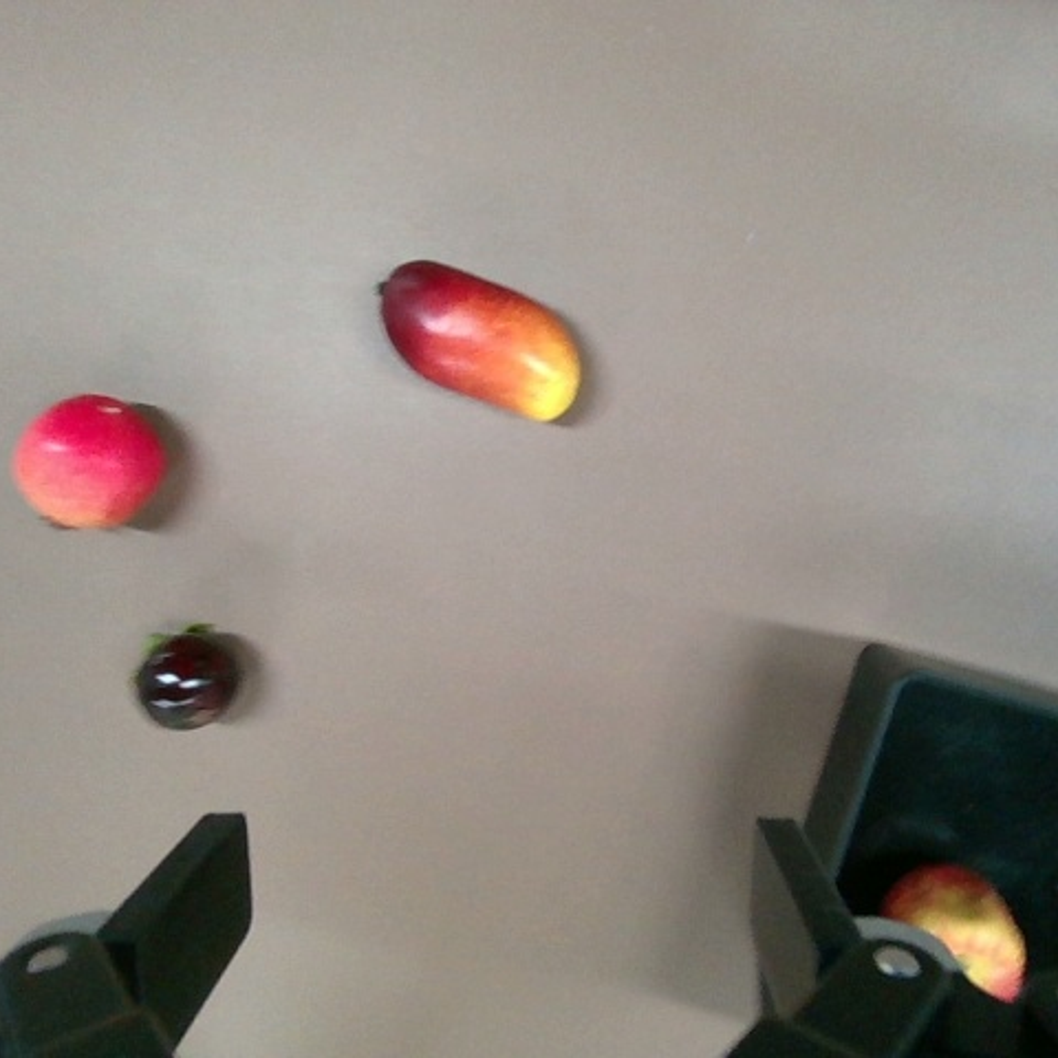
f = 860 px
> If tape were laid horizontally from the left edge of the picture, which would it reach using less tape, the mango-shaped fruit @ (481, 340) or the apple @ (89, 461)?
the apple
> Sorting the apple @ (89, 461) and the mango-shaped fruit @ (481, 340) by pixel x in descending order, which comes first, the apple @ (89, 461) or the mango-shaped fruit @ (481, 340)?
the mango-shaped fruit
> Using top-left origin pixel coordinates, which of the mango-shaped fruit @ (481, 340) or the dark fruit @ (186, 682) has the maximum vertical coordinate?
the dark fruit
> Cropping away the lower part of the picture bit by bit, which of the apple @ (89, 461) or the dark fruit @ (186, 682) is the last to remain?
the apple
